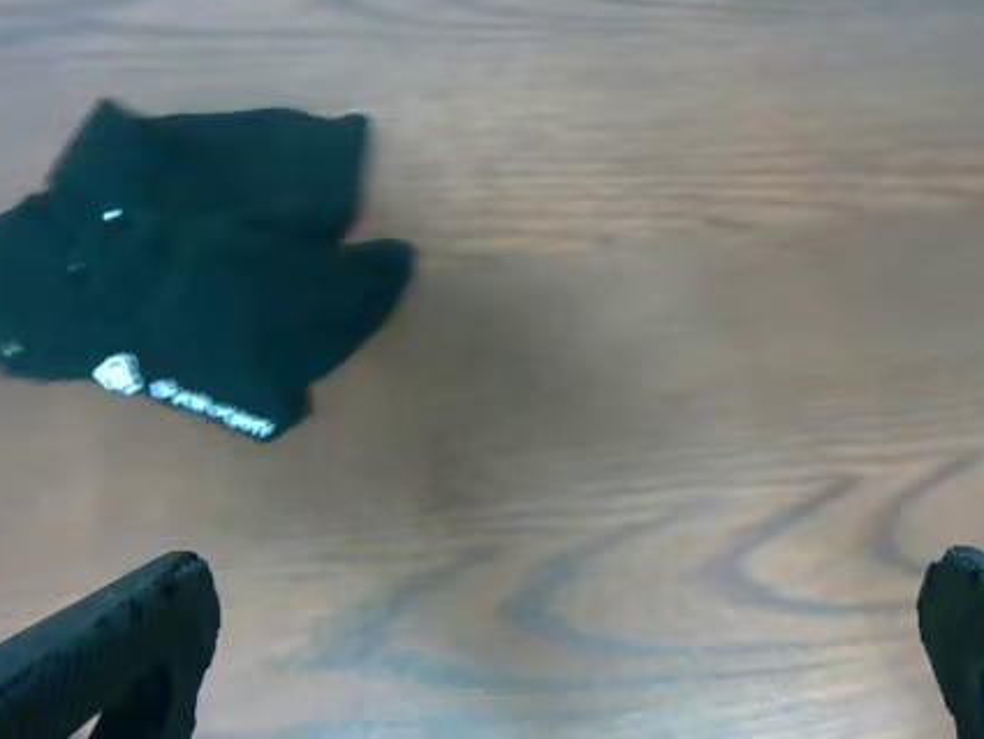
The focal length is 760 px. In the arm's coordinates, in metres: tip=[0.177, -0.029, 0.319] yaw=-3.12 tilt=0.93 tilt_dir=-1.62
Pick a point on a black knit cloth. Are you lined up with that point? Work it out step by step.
Black knit cloth: pixel (167, 283)
Where the gripper would land, going straight down: (509, 672)
Gap right in the image ≈ -0.194 m
Gap up in the image ≈ 0.186 m
Image right, in the arm's axes = (cos(yaw), sin(yaw)) = (cos(-3.12), sin(-3.12)) = (-1.000, -0.022)
Image up, in the arm's axes = (-sin(yaw), cos(yaw)) = (0.022, -1.000)
Move = gap right × image right + gap up × image up = -0.194 × (-1.000, -0.022) + 0.186 × (0.022, -1.000) = (0.198, -0.182) m
Target = tip + move = (0.177, -0.029) + (0.198, -0.182) = (0.375, -0.211) m
Length of the move = √(0.198² + (-0.182)²) = 0.269 m
Lined up (within 0.02 m)? 0.269 ≥ 0.02, so no
